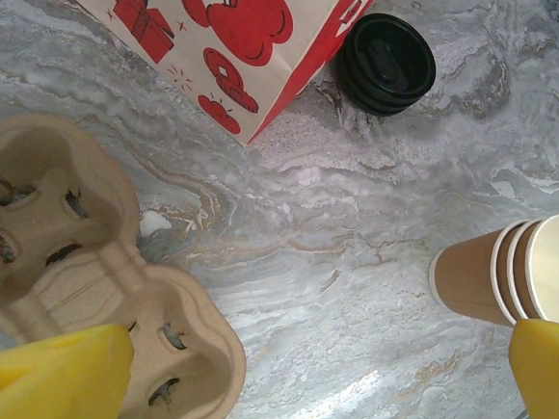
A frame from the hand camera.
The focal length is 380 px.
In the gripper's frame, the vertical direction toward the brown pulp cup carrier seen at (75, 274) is down.
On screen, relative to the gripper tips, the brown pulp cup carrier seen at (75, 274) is higher.
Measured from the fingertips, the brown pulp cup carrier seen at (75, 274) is 6.8 inches away.
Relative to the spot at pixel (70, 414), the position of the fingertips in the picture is higher.
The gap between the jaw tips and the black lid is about 12.6 inches.
